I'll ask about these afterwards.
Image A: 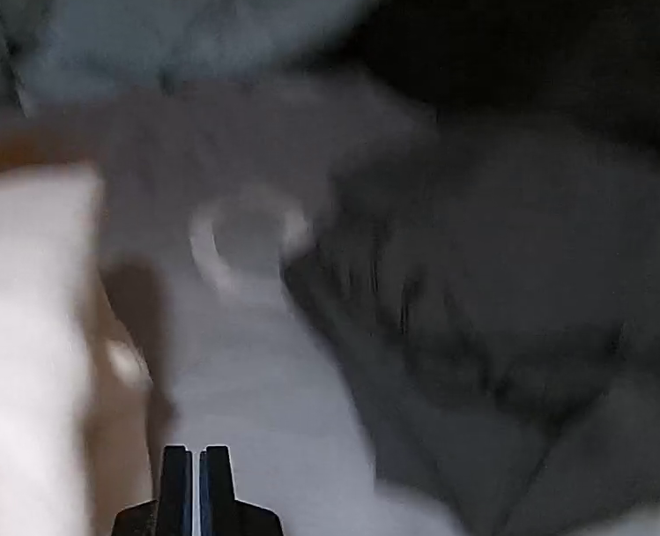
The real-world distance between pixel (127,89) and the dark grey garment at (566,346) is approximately 18.9 inches.
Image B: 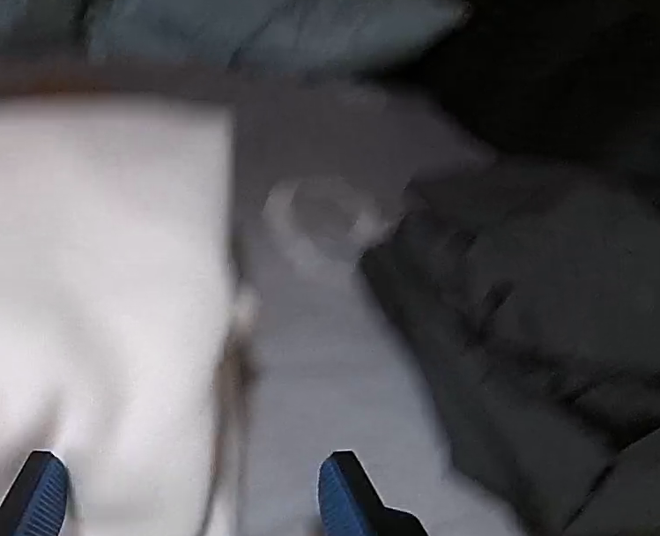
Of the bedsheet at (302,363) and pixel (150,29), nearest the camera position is the bedsheet at (302,363).
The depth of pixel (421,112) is 22.9 inches.
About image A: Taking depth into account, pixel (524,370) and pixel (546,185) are 4.5 inches apart.
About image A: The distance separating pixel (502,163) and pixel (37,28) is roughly 20.7 inches.
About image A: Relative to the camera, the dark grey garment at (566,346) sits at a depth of 7.8 inches.
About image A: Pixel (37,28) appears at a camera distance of 20.6 inches.
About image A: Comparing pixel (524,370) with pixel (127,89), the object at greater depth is pixel (127,89).
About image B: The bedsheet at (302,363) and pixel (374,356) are 1.5 inches apart.
